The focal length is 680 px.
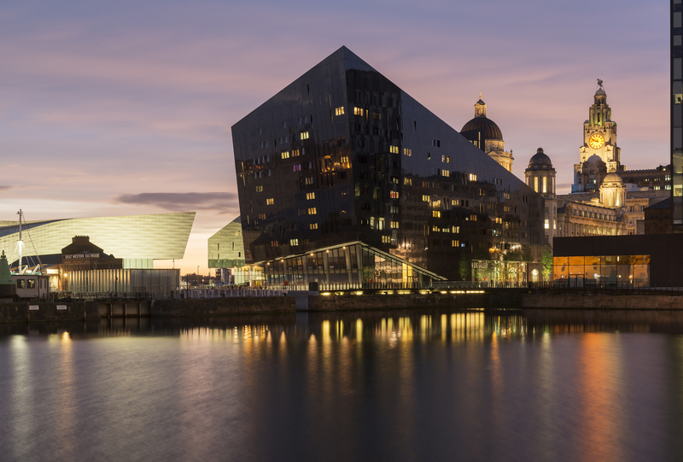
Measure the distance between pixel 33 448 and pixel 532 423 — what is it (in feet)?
65.5

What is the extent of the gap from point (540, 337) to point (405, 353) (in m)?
17.2

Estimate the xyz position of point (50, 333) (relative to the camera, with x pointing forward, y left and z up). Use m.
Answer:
(64.75, 27.51, -9.69)

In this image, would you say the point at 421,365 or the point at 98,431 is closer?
the point at 98,431

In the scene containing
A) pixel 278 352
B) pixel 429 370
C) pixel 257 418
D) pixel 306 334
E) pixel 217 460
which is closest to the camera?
pixel 217 460

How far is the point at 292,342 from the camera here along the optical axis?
58.3 metres

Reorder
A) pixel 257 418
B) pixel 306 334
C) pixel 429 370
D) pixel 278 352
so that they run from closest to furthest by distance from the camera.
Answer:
pixel 257 418 < pixel 429 370 < pixel 278 352 < pixel 306 334

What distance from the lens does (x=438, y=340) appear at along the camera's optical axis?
6019 cm

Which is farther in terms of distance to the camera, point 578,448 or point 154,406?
point 154,406

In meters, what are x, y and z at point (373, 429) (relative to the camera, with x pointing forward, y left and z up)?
(28.16, -1.32, -8.15)

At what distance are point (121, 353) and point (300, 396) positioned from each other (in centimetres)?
2195

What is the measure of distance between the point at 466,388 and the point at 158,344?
2999 cm

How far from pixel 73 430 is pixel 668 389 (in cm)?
2981

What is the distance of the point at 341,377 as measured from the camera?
4072 cm

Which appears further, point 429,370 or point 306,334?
point 306,334

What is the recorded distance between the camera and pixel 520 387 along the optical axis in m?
37.2

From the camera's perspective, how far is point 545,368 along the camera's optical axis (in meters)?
43.9

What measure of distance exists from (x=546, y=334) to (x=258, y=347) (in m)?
28.5

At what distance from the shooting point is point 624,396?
34875mm

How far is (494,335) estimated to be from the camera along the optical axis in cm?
6450

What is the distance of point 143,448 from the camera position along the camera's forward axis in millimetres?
25656

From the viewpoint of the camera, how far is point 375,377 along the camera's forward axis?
40.2m

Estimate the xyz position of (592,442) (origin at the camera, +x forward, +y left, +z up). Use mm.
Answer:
(26109, -9560, -8078)
